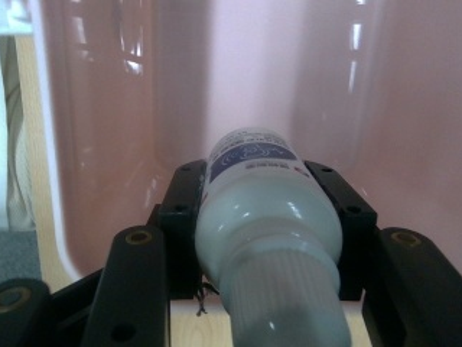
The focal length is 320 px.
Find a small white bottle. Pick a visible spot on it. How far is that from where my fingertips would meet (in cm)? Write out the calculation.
Where the fingertips would meet: at (246, 191), depth ≈ 11.2 cm
Small white bottle: at (267, 236), depth ≈ 6.3 cm
Forward = object depth - fingertip depth = 6.3 - 11.2 = -4.9 cm
Right of the fingertips ≈ 0.0 cm
Down from the fingertips ≈ 0.6 cm
Total distance = √(forward² + right² + down²) = √((-4.9)² + 0.0² + 0.6²) = 4.9 cm
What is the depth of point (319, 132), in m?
0.21
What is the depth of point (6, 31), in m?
0.19
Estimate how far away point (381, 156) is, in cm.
20.6
